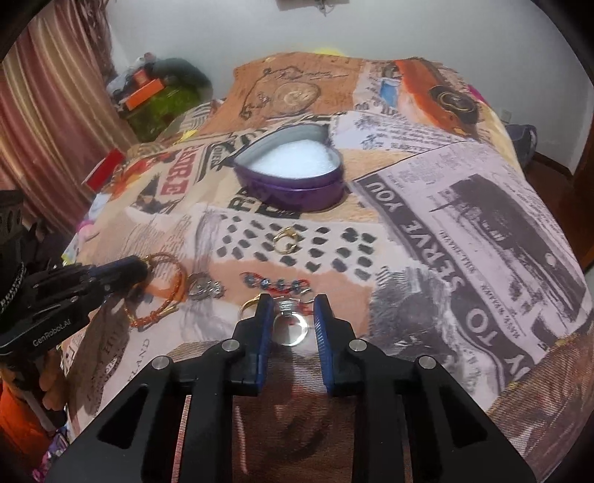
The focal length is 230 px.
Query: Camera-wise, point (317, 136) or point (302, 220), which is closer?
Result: point (302, 220)
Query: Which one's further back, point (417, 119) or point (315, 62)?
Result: point (315, 62)
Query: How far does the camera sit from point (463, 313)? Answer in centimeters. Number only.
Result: 10.3
